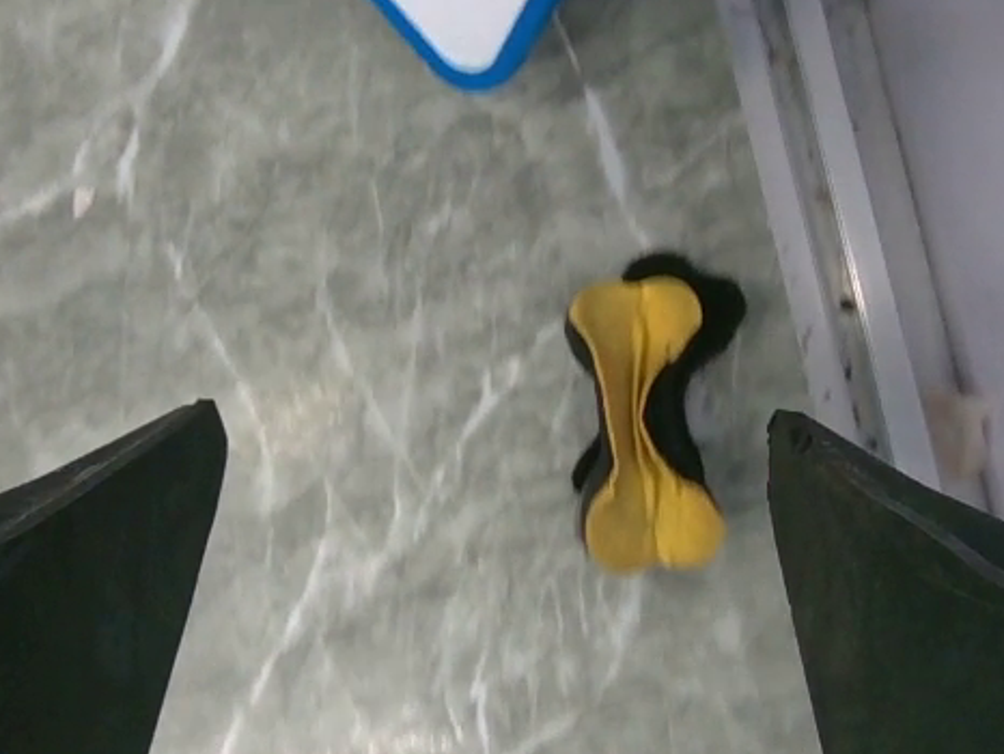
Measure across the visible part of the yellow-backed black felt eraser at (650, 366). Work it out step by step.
Real size ≈ 8.5 cm
Edges: (629, 571), (662, 252)
Size in the image = sqrt((662 - 629)^2 + (571 - 252)^2) = 321 px
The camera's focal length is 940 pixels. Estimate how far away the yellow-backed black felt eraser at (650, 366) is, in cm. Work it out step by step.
Depth = focal length * real size / size in the image = 940 * 8.5 / 321 = 24.9 cm
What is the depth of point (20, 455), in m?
0.283
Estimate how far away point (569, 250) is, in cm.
26.1
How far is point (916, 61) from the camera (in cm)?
24.7
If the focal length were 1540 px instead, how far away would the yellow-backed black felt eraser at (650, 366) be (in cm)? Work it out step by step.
Depth = focal length * real size / size in the image = 1540 * 8.5 / 321 = 40.8 cm
